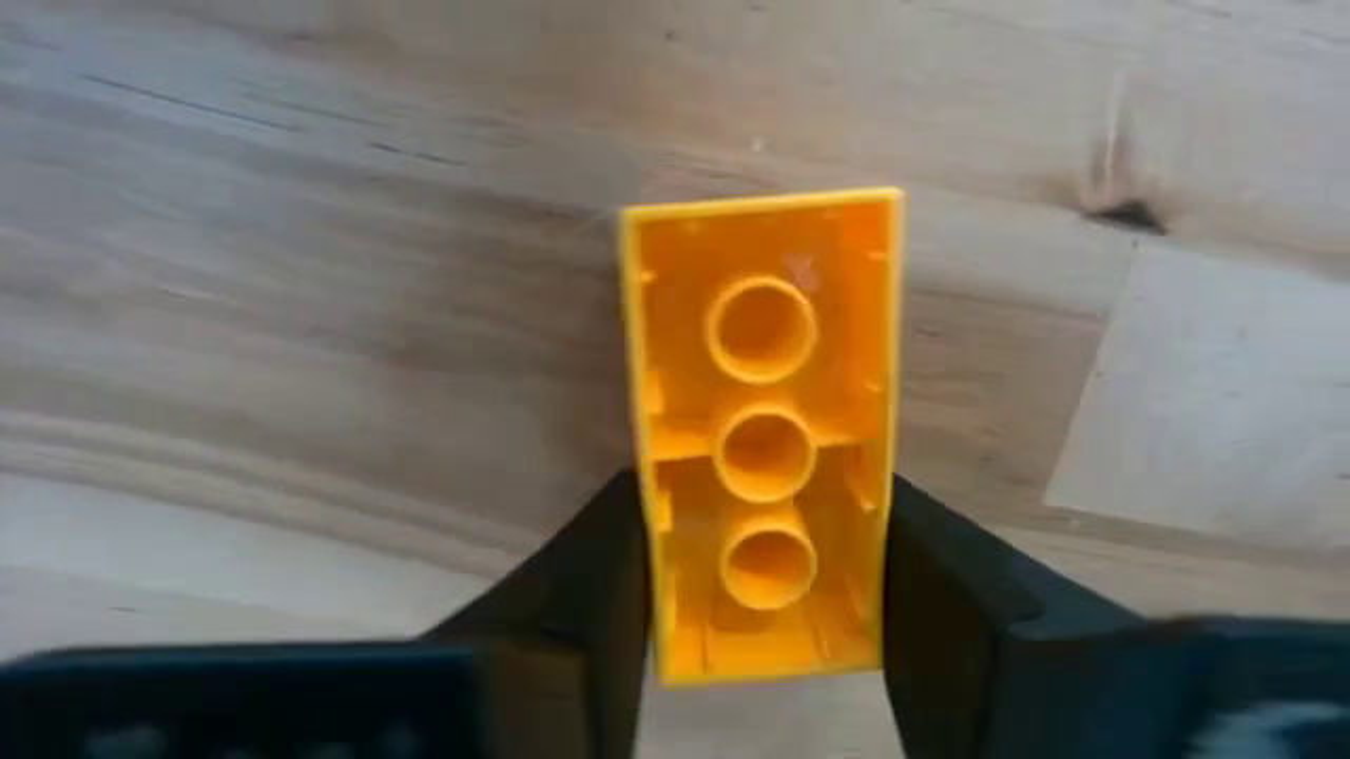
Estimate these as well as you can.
The width across the orange-yellow block works out to 3.3 cm.
The longest side of the orange-yellow block is approximately 6.2 cm.
The orange-yellow block lies at roughly 8.4 cm from the camera.
